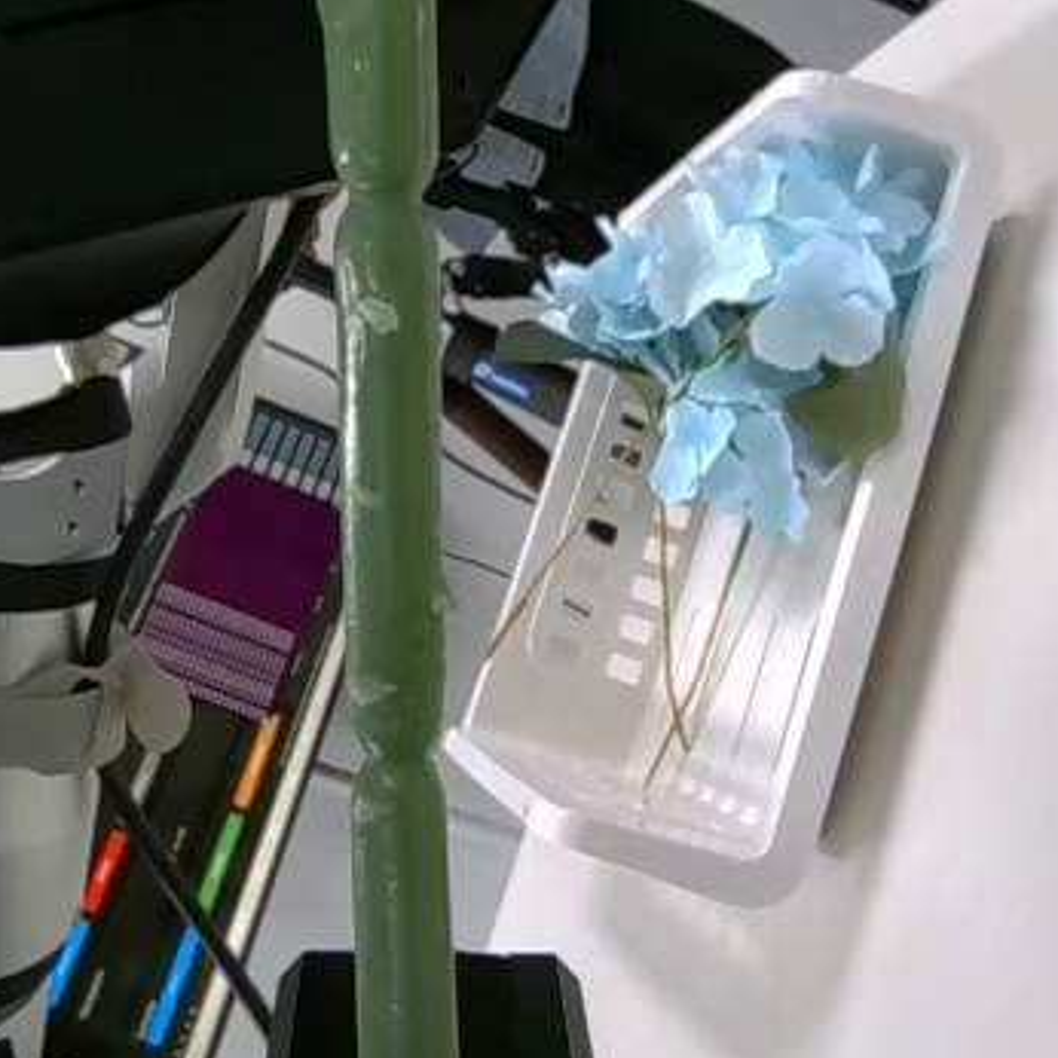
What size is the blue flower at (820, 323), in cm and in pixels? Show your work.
Actual size ≈ 5.6 cm
Edge pixels: (807, 369), (844, 243)
Size in the image = sqrt((844 - 807)^2 + (369 - 243)^2) = 131 px
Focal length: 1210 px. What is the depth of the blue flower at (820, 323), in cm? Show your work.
Depth = focal length * actual size / size in the image = 1210 * 5.6 / 131 = 51.7 cm
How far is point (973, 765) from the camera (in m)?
0.442
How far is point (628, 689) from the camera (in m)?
0.734
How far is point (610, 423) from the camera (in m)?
0.760
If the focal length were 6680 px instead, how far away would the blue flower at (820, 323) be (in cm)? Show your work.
Depth = focal length * actual size / size in the image = 6680 * 5.6 / 131 = 285.6 cm
